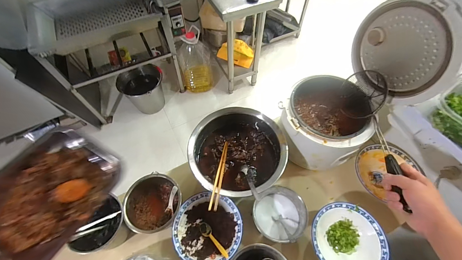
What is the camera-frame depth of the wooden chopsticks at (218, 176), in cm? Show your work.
Edge pixels: (226, 140), (212, 209)
Physical size across the view ≈ 20.3 cm
Size in pixels = √((226 - 212)² + (209 - 140)²) = 70 px
Focal length ≈ 210 px
Depth = focal length · physical size / size in pixels = 210 · 20.3 / 70 = 60.9 cm
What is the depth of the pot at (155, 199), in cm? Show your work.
Edge pixels: (152, 172), (152, 233)
Physical size across the view ≈ 18.7 cm
Size in pixels = 233 - 172 = 61 px
Depth = focal length · physical size / size in pixels = 210 · 18.7 / 61 = 64.4 cm
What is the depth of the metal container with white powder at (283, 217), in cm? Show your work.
Edge pixels: (280, 186), (280, 243)
Physical size across the view ≈ 17.0 cm
Size in pixels = 243 - 186 = 57 px
Depth = focal length · physical size / size in pixels = 210 · 17.0 / 57 = 62.6 cm
